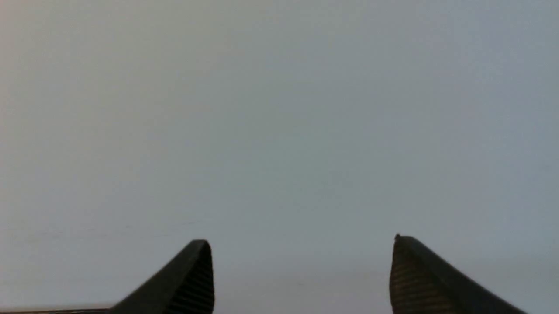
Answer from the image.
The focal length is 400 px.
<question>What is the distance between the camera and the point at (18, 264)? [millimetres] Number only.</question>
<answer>374</answer>
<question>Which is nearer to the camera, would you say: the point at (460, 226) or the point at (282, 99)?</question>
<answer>point at (282, 99)</answer>
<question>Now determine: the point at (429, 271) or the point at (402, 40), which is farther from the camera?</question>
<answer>point at (402, 40)</answer>
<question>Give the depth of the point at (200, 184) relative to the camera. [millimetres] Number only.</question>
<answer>344</answer>
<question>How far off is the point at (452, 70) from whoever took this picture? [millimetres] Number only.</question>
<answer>305</answer>
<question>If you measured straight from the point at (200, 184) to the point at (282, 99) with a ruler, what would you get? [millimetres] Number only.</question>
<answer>104</answer>
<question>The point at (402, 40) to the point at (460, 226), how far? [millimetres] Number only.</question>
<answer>178</answer>
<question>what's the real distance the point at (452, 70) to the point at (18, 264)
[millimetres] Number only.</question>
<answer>420</answer>
